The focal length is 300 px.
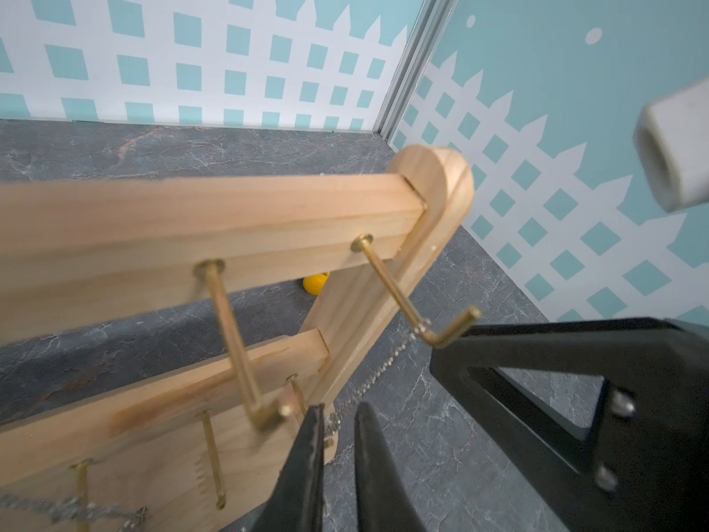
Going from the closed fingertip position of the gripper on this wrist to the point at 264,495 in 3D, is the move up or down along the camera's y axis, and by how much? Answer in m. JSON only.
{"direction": "down", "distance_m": 0.077}

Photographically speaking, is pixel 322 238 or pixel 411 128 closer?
pixel 322 238

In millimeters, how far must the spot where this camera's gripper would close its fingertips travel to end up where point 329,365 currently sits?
56

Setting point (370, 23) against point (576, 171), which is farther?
point (370, 23)

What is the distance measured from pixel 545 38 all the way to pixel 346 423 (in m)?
0.494

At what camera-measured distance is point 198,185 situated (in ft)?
0.191

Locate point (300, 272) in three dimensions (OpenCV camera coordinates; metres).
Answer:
(-0.014, 0.001, 0.076)

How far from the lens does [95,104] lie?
13.17 inches

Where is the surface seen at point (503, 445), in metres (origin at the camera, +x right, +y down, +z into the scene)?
(0.056, 0.064, 0.119)

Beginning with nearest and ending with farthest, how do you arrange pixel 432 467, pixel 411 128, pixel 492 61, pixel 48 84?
pixel 432 467 < pixel 48 84 < pixel 492 61 < pixel 411 128

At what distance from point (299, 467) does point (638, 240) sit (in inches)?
18.10

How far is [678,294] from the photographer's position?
0.353 meters

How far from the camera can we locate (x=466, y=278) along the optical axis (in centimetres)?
39.4

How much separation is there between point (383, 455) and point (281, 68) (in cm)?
49.4

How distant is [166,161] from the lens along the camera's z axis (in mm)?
318

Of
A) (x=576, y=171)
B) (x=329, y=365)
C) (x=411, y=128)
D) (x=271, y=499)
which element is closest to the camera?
(x=271, y=499)

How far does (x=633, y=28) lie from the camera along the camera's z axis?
33.4 cm

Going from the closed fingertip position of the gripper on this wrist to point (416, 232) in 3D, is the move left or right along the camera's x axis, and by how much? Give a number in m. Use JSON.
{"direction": "right", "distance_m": 0.024}

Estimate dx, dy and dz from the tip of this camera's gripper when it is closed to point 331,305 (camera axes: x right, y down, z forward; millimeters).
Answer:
(-5, -31, 44)

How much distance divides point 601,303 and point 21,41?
27.99 inches

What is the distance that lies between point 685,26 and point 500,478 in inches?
17.22

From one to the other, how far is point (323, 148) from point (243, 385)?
46.3 cm

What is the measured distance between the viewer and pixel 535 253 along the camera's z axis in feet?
1.507

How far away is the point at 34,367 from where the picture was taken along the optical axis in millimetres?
171

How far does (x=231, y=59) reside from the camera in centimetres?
38.6

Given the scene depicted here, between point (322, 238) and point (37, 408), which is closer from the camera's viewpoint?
point (322, 238)

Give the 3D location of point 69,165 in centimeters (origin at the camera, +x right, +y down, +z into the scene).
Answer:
(-27.3, -9.1, 26.6)
